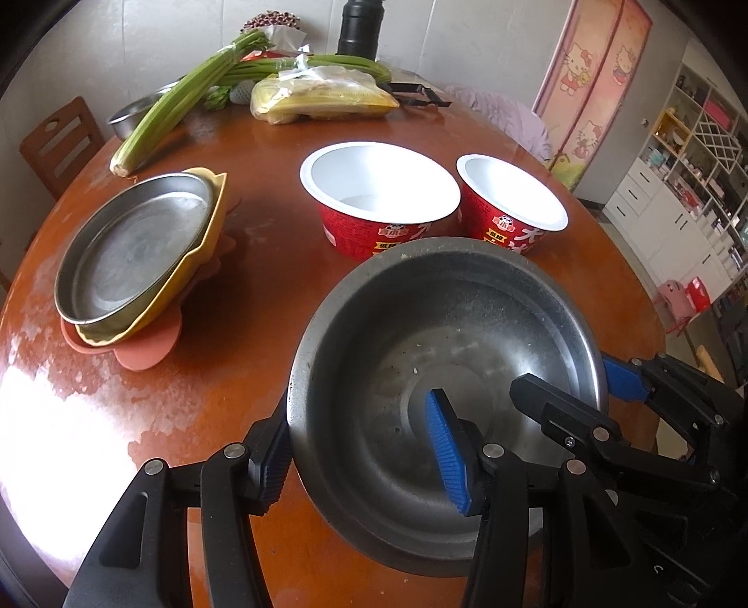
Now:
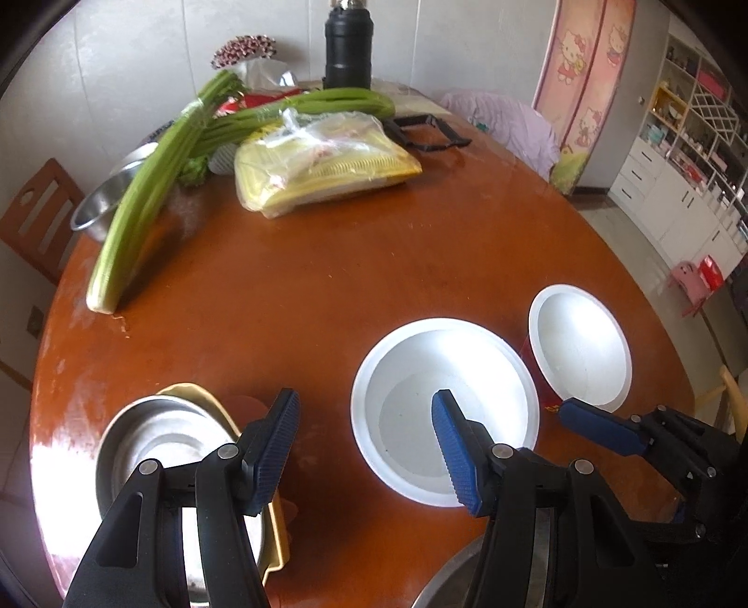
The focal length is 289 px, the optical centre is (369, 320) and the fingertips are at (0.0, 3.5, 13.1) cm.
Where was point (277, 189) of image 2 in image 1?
[283, 97]
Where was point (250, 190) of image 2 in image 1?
[262, 101]
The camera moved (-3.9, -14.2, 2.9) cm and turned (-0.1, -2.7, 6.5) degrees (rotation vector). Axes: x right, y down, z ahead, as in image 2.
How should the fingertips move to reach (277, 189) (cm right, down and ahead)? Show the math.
In image 1: (283, 97)
Lens distortion: too large to triangulate
Depth by eye ≈ 25.4 cm
Right of the camera ≈ -9.0 cm
Down from the camera ≈ -12.9 cm
Offset = (right, down, depth) - fingertips = (-9.0, -12.9, 25.4) - (0.0, 3.5, 13.1) = (-9.0, -16.4, 12.3) cm
Between the fingers? no
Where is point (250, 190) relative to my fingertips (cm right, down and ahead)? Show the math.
In image 1: (262, 101)
Lens distortion: too large to triangulate
Depth by eye ≈ 26.9 cm
Right of the camera ≈ -12.7 cm
Down from the camera ≈ -14.0 cm
Offset = (right, down, depth) - fingertips = (-12.7, -14.0, 26.9) - (0.0, 3.5, 13.1) = (-12.7, -17.5, 13.8) cm
Between the fingers? no
